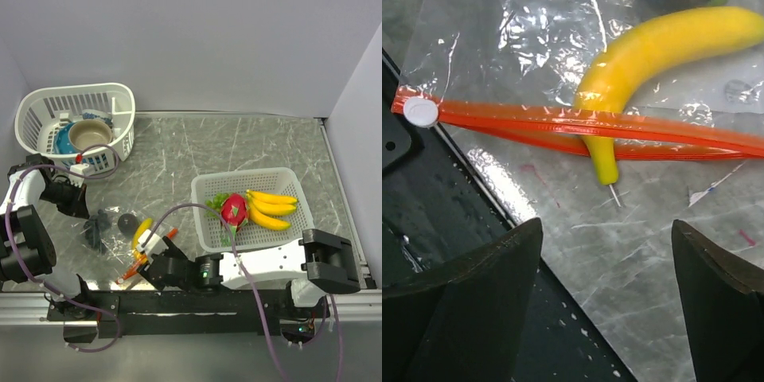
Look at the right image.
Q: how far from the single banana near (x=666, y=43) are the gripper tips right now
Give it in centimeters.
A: 13.0 centimeters
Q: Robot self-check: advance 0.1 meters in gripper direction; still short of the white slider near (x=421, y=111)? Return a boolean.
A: false
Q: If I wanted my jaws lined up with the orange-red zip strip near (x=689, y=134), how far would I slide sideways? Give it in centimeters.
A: 4.8 centimeters right
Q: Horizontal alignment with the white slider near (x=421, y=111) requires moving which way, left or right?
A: left
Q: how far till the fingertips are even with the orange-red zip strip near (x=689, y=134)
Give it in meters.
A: 0.063 meters
